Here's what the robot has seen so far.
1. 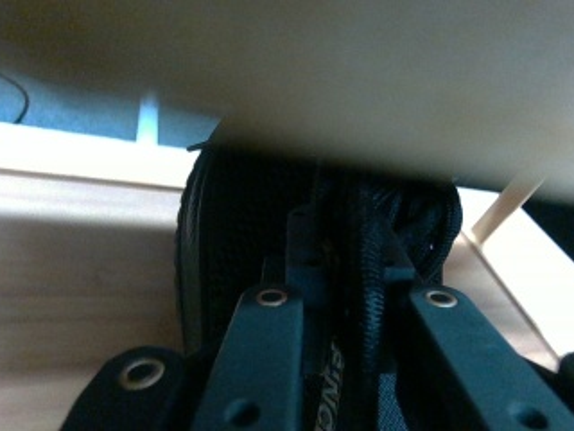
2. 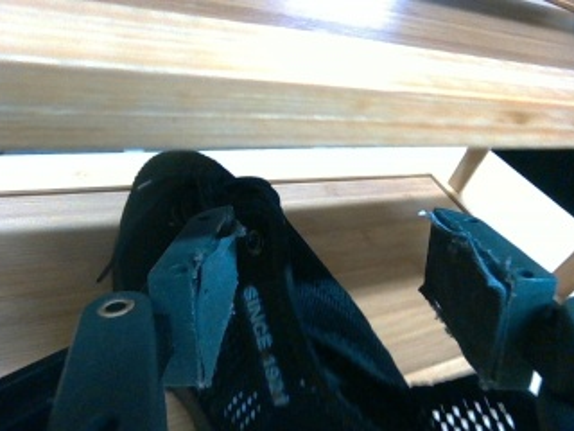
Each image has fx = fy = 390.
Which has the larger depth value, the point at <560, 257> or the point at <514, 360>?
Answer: the point at <560, 257>
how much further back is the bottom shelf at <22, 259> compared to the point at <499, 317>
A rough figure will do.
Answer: approx. 162 mm
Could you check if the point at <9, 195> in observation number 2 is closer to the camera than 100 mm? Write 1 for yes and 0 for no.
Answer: 0
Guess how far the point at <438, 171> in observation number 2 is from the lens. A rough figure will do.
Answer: approx. 437 mm
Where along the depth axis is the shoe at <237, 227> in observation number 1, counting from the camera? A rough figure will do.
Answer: approx. 132 mm
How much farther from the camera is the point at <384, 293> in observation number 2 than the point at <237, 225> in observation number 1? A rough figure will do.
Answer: 153 mm
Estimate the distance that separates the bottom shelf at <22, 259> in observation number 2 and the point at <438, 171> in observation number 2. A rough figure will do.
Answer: approx. 394 mm
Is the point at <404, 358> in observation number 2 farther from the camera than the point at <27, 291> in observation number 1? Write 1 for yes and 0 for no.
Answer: 1
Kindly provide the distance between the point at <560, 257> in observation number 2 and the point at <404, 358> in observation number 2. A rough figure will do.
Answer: approx. 243 mm
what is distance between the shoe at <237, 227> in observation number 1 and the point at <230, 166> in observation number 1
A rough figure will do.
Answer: approx. 22 mm
